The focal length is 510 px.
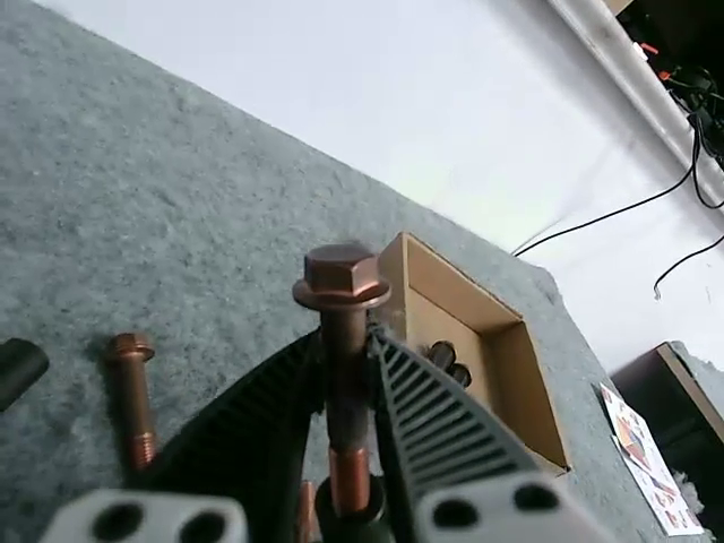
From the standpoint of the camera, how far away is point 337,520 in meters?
0.121

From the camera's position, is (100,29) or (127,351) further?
(100,29)

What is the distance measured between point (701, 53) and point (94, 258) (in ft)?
2.274

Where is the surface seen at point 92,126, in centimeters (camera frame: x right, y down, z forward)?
(-15.8, -8.6, 30.0)

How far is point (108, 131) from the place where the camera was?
1.006 feet

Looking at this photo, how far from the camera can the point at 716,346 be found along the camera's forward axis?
1.257 metres

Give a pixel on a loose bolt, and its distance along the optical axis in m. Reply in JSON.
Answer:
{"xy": [131, 396], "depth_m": 0.199}

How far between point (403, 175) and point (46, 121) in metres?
0.355

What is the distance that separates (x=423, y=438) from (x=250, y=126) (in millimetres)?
391

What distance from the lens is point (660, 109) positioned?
55.3 centimetres

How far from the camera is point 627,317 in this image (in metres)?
0.980

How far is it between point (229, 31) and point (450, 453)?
0.394m

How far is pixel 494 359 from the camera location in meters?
0.454

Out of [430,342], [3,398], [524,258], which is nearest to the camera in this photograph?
[3,398]

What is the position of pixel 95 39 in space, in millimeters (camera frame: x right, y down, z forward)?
(-190, -167, 365)

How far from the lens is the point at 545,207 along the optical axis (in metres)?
0.669

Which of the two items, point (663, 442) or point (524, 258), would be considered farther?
point (663, 442)

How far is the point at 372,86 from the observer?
1.527 ft
